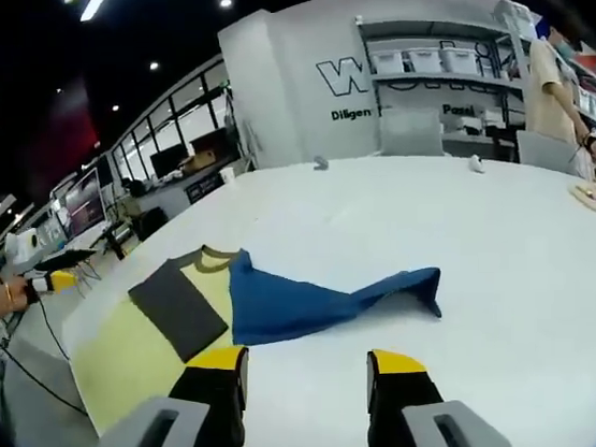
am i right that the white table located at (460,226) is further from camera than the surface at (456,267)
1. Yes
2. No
1
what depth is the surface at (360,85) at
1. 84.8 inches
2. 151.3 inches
1
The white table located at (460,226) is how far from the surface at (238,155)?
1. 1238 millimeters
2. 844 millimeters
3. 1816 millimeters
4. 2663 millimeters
4
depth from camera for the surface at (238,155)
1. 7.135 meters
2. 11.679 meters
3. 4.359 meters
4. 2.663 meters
4
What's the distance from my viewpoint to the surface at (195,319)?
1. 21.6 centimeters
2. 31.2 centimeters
2
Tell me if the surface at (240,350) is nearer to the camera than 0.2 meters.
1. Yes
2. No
1
